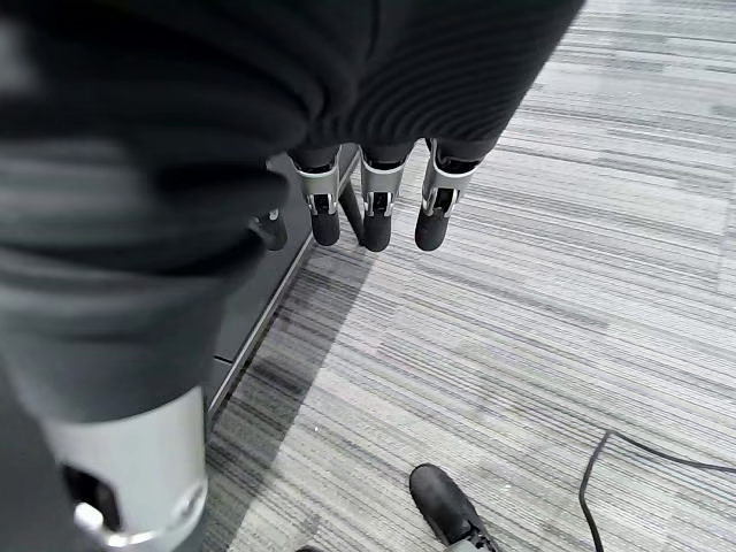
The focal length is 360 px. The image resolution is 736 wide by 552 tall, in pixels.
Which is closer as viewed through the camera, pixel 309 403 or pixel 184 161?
pixel 184 161

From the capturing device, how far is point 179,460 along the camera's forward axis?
69 mm

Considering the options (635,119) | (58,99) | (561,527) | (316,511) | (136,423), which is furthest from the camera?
(635,119)

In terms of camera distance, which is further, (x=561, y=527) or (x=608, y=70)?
(x=608, y=70)

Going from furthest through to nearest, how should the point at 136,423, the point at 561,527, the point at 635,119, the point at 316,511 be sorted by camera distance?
the point at 635,119 > the point at 316,511 > the point at 561,527 > the point at 136,423

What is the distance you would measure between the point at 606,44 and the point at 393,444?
3.266 feet

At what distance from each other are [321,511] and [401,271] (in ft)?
1.428

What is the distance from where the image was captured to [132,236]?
4.8 cm

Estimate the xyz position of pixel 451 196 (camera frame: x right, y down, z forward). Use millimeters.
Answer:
(40, -39, 145)

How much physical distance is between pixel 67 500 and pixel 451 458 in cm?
47.2

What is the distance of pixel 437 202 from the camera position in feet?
0.493

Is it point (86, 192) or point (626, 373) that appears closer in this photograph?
point (86, 192)

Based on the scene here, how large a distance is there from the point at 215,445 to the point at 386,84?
0.714m

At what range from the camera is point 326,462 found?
0.600m

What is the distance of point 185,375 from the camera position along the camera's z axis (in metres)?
0.065

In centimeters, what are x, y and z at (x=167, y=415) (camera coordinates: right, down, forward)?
(-3.2, 2.2, 6.4)

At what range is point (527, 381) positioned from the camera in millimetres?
570

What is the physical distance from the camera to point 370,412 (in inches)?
24.21

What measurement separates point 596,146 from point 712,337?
1.333ft

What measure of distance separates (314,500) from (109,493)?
0.598 meters

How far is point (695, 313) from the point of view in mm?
548

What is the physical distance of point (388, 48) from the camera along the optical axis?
0.198ft

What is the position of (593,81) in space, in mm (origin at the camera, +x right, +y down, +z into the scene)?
(531, -464, 793)
